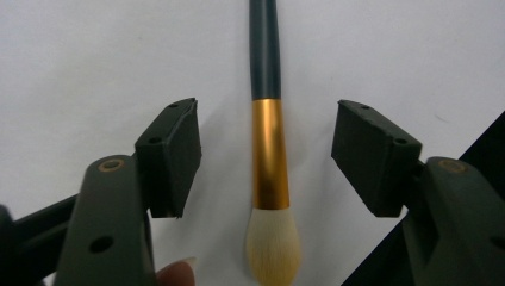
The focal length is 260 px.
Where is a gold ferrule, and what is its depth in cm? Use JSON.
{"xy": [270, 194], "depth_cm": 11.4}
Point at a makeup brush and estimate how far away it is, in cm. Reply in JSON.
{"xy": [272, 244], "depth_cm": 11.3}
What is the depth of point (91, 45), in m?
0.117
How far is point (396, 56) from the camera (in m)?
0.121
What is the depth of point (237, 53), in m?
0.119
